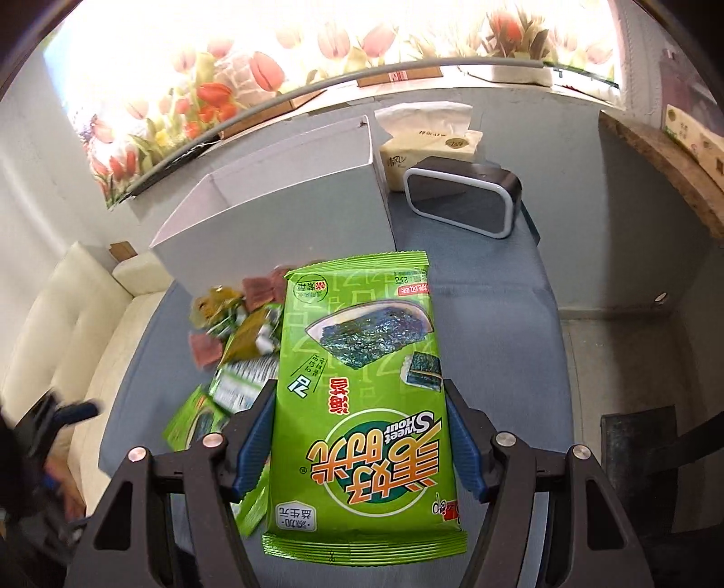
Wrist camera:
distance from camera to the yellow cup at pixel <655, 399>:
Not in this picture.
black-and-white clock position in the image:
<461, 195>
green seaweed packet (x, y):
<357, 362>
blue table (x, y):
<497, 317>
tissue pack (x, y):
<430, 140>
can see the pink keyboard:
No.
